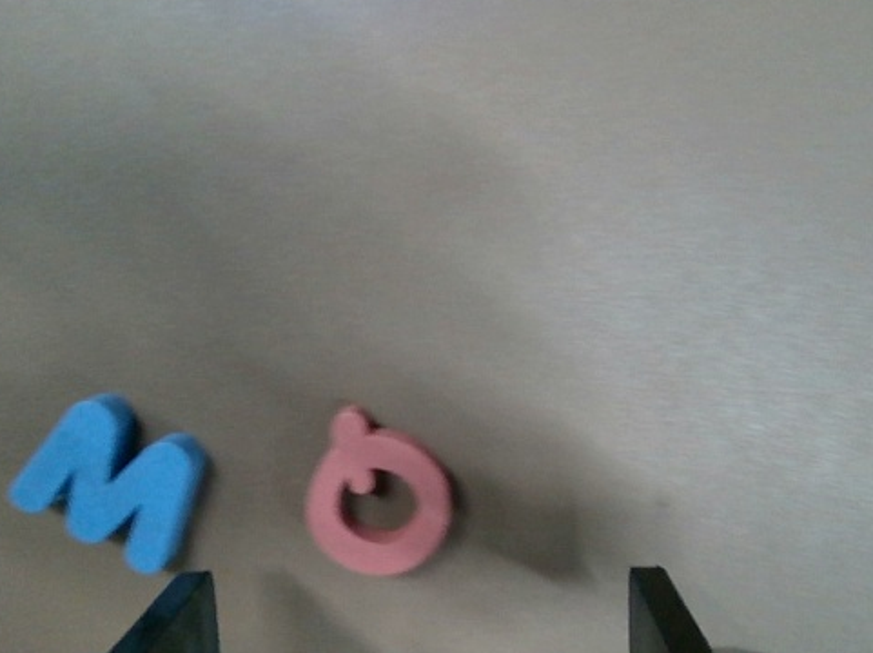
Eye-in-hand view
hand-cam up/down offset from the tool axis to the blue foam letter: Up: 3 cm
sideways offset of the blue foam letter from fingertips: Left: 8 cm
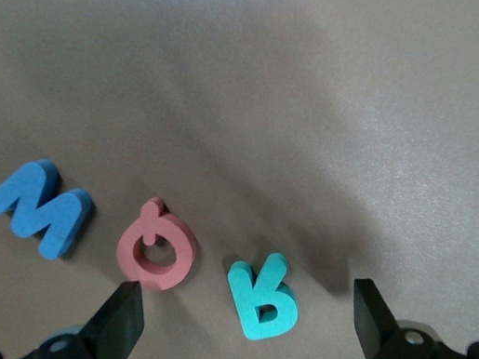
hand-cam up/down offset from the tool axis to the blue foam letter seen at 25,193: Up: 4 cm
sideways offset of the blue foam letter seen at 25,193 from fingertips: Left: 9 cm
